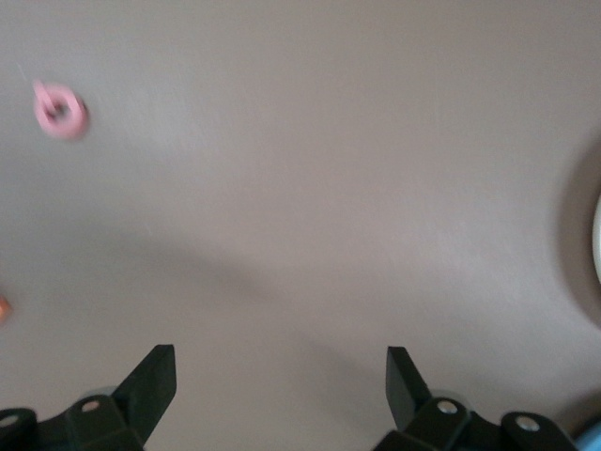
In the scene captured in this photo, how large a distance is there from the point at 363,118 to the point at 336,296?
0.447ft

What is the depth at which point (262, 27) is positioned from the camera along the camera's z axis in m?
0.268

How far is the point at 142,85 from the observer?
0.269 meters

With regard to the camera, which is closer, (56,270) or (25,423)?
(25,423)

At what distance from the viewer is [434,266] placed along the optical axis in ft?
0.921

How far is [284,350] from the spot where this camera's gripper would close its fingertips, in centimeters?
12.3

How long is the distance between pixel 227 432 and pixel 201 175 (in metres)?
0.202

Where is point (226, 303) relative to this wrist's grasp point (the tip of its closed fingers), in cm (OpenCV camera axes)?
(-4.9, -0.5, 11.5)

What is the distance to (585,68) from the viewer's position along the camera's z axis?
0.273 m

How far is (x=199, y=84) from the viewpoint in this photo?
10.60 inches

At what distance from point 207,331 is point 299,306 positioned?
0.241 ft

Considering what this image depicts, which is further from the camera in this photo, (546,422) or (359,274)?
(359,274)

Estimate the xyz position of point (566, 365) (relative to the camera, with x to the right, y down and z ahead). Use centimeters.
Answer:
(20.9, 10.9, 28.7)

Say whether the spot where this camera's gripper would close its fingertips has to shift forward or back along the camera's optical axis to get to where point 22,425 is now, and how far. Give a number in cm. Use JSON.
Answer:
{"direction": "back", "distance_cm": 6.9}

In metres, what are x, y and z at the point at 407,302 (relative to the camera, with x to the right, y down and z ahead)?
(0.080, 0.056, 0.282)

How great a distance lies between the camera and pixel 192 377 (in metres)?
0.283

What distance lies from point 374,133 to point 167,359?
0.209 meters

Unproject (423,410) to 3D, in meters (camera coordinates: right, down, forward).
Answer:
(0.035, 0.053, 0.105)

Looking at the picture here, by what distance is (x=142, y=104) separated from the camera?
0.269 m

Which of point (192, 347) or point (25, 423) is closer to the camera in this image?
point (25, 423)

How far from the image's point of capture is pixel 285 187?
0.902ft

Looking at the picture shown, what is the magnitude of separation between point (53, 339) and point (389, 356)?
0.266 metres

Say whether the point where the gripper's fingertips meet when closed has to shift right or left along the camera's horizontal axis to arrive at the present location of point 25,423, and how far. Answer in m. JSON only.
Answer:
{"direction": "left", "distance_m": 0.064}

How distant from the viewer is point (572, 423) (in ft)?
0.951

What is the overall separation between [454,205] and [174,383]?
227mm
